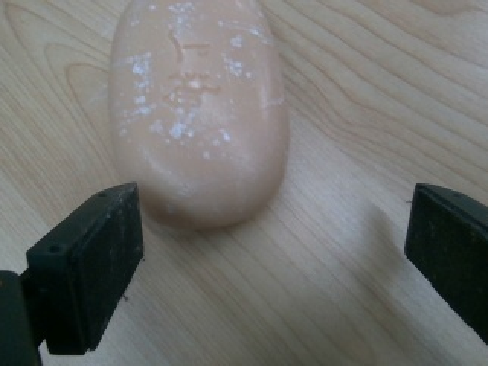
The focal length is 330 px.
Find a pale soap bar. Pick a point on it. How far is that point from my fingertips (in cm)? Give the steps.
Where the fingertips would meet: at (274, 202), depth ≈ 11.2 cm
Pale soap bar: at (197, 109), depth ≈ 9.7 cm
Ahead = object depth - fingertip depth = 9.7 - 11.2 = -1.5 cm
Right of the fingertips ≈ -2.4 cm
Down from the fingertips ≈ -2.8 cm
Total distance = sqrt(ahead^2 + right^2 + down^2) = sqrt((-1.5)^2 + (-2.4)^2 + (-2.8)^2) = 4.0 cm
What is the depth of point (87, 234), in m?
0.07
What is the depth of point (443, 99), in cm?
12.3
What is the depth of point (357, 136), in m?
0.12
